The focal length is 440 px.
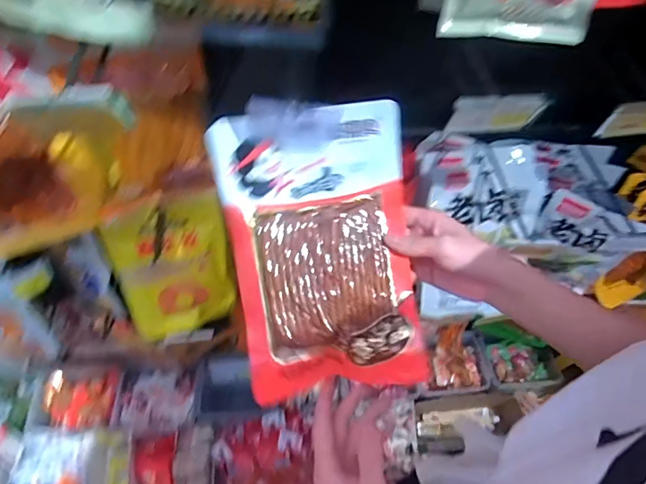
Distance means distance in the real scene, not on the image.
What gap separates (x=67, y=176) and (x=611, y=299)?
0.972 meters

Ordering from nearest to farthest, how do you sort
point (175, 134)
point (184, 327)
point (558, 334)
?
point (558, 334) < point (175, 134) < point (184, 327)

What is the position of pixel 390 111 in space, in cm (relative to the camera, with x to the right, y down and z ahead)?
(6.5, -12.5, 42.4)

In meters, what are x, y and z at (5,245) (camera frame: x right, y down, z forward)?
(-0.413, 0.005, 0.574)

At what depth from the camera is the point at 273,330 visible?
0.445 m

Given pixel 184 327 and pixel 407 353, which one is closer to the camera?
pixel 407 353

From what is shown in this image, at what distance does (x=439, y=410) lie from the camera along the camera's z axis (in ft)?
4.248

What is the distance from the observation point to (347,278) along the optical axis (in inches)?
17.42

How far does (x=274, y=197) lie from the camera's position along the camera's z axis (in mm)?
439

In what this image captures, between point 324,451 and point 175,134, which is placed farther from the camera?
point 175,134

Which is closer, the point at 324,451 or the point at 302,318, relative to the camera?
the point at 324,451

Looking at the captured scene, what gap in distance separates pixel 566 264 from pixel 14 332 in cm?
95.6

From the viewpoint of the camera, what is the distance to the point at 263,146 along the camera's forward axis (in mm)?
421

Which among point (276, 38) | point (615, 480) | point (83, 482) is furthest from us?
point (83, 482)

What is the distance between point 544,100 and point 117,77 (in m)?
0.454

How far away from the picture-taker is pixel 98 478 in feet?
3.438

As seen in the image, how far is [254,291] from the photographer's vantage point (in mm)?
446

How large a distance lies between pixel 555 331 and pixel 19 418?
1.131 meters

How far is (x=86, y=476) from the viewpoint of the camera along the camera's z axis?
1006 mm

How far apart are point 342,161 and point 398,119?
0.222ft

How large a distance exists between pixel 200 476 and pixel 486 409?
2.680 ft

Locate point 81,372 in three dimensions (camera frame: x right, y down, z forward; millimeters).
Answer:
(-659, 356, 1204)

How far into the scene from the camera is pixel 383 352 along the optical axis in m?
0.440
